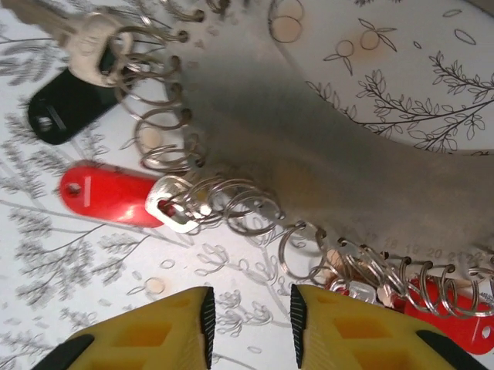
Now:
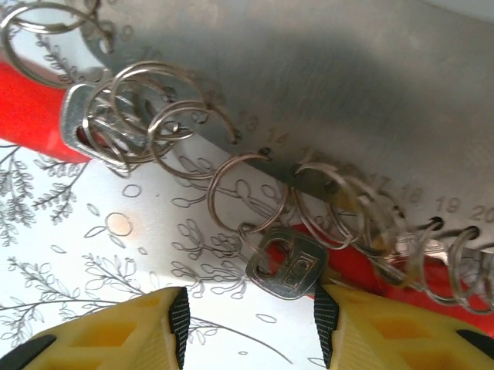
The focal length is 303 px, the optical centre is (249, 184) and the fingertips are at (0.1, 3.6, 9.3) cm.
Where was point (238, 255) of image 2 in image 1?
[238, 306]
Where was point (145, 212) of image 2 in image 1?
[175, 278]
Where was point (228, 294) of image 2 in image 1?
[229, 334]
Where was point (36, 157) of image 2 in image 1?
[100, 240]
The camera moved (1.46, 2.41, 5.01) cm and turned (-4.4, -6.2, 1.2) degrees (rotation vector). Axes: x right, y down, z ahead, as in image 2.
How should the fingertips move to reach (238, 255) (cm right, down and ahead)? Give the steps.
In image 1: (238, 306)
Lens distortion: small
With the camera's turn undone = (238, 306) rotated by (4.4, 6.2, -1.2) degrees = (273, 280)
Shift in x = 273 - 238 = 35 px
Pixels from centre = 273 - 249 = 24 px
Depth = (focal length · move right - pixels from centre · move ahead) / shift = (303 · 1.46 - 24 · 5.01) / 35 = (442.38 - 120.24) / 35 = 322.14 / 35 = 9.2 cm
Right of the camera = (x - centre x) · depth / focal length = (238 - 249) · 9.2 / 303 = -0.3 cm
Down from the camera = (y - centre y) · depth / focal length = (255 - 184) · 9.2 / 303 = 2.2 cm
Offset = (right, down, depth) - fingertips = (-0.3, 2.2, 9.2) - (0.1, 3.6, 9.3) = (-0.4, -1.4, -0.1) cm
Would closing now pinch that exact spot? maybe
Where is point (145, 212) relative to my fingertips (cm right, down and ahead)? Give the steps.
In image 1: (175, 278)
Lens distortion: small
With the camera's turn undone = (175, 278) rotated by (4.4, 6.2, -1.2) degrees = (212, 253)
Shift in x = 212 - 145 = 67 px
Pixels from centre = 212 - 249 = -37 px
Depth = (focal length · move right - pixels from centre · move ahead) / shift = (303 · 1.46 - (-37) · 5.01) / 67 = (442.38 - (-185.37)) / 67 = 627.75 / 67 = 9.4 cm
Right of the camera = (x - centre x) · depth / focal length = (145 - 249) · 9.4 / 303 = -3.2 cm
Down from the camera = (y - centre y) · depth / focal length = (212 - 184) · 9.4 / 303 = 0.9 cm
Offset = (right, down, depth) - fingertips = (-3.2, 0.9, 9.4) - (0.1, 3.6, 9.3) = (-3.3, -2.7, 0.1) cm
Would closing now pinch that exact spot? no
